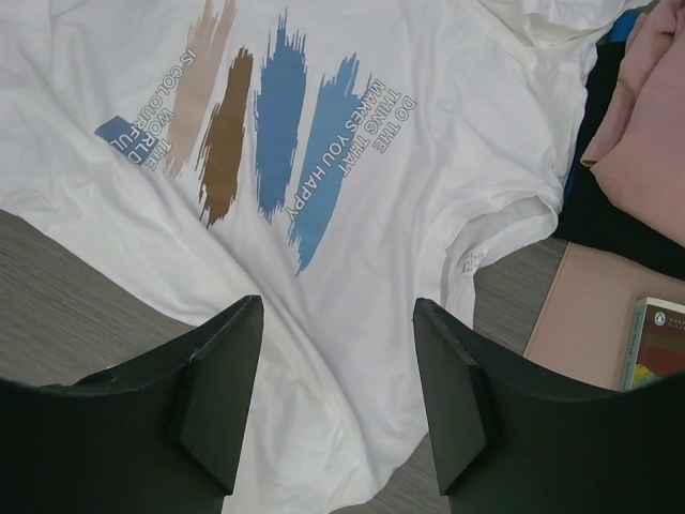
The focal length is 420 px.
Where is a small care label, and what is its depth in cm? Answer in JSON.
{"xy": [472, 261], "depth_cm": 35.1}
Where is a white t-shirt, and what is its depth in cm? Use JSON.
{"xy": [326, 157], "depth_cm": 38.7}
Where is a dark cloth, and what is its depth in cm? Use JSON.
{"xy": [591, 222], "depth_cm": 34.6}
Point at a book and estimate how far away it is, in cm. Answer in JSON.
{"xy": [655, 353], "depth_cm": 32.7}
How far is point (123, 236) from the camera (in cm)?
37.2
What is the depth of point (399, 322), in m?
0.36
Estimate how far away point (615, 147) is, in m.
0.31
